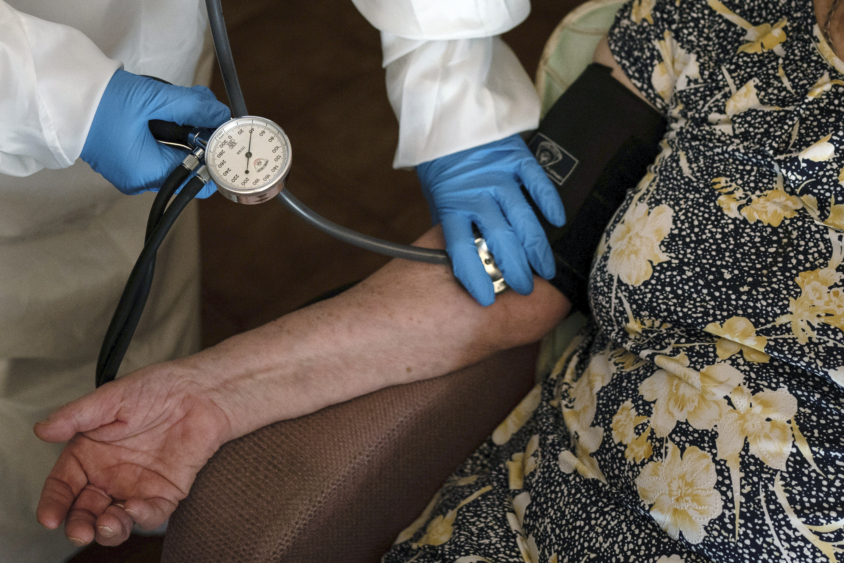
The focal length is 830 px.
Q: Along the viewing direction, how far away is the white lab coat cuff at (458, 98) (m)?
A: About 0.628 m
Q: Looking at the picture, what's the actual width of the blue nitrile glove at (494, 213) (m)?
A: About 0.087 m
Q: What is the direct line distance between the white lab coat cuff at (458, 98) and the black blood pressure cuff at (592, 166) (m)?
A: About 0.113 m
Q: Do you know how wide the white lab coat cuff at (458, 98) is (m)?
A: About 0.103 m
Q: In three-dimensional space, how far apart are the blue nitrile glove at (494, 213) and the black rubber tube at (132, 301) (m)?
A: About 0.258 m
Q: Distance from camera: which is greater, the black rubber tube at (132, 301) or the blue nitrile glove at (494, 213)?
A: The blue nitrile glove
